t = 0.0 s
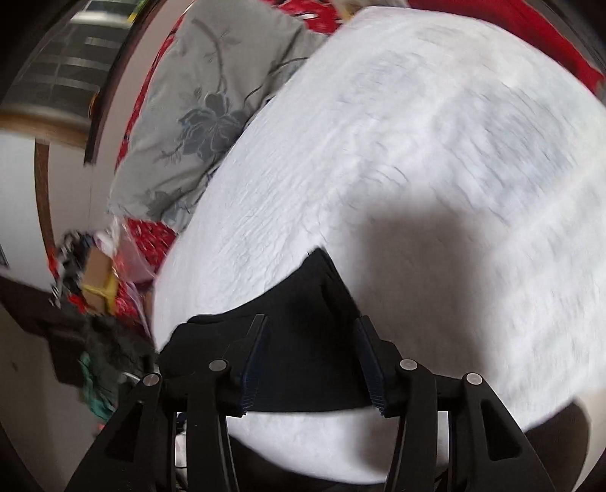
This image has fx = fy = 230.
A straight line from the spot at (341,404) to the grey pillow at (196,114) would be 0.52 m long.
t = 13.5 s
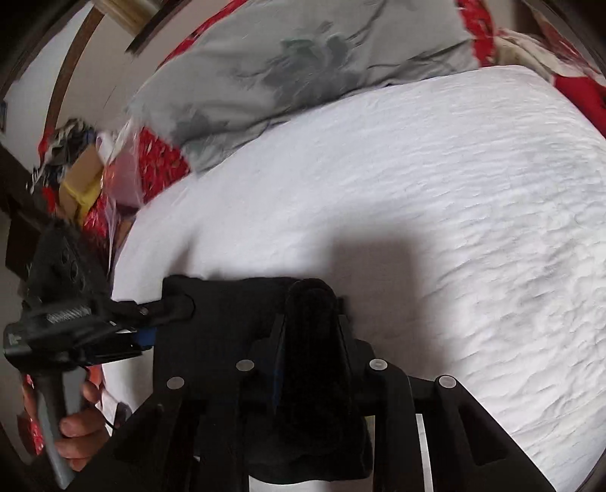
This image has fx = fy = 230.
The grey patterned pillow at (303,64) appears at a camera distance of 0.26 m.
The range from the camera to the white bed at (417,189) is 0.18 m.
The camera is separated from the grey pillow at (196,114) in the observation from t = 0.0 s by 0.36 m.
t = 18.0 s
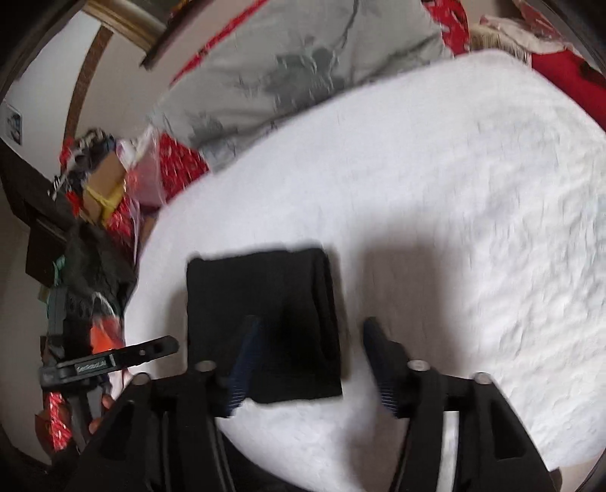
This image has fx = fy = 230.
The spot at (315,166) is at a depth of 0.29 m.
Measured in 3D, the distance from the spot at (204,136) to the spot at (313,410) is 0.58 m.
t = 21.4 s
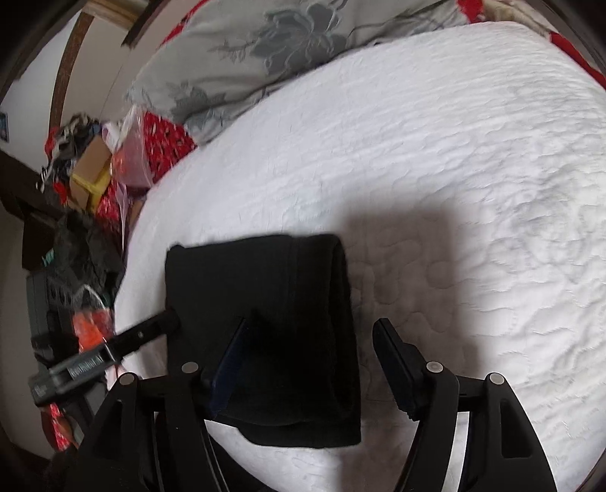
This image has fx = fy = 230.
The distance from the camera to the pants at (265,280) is 0.13 m.
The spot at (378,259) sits 0.14 m from the camera.
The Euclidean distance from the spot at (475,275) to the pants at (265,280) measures 0.12 m.
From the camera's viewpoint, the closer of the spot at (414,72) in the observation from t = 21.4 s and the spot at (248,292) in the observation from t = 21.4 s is the spot at (248,292) in the observation from t = 21.4 s.
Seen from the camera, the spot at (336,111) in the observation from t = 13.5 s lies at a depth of 0.30 m.
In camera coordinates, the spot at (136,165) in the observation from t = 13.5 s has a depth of 0.55 m.
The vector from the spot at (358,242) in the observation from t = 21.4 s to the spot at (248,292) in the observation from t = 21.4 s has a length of 0.08 m.
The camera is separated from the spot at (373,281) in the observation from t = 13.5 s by 0.17 m.
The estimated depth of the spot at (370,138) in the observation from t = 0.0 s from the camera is 0.18 m.
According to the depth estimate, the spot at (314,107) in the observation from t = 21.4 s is 0.24 m from the camera.
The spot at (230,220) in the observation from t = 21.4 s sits 0.24 m from the camera.
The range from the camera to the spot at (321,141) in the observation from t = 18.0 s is 0.31 m.
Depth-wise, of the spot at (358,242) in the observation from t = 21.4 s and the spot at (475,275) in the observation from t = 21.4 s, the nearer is the spot at (475,275) in the observation from t = 21.4 s.
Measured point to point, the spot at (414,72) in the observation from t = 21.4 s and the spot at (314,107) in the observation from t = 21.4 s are 0.13 m apart.
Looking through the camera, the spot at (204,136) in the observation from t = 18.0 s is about 0.47 m away.
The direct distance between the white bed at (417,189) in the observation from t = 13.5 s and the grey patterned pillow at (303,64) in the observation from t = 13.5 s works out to 0.27 m.
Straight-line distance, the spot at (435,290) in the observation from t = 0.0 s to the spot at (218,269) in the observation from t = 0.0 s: 0.30 m.
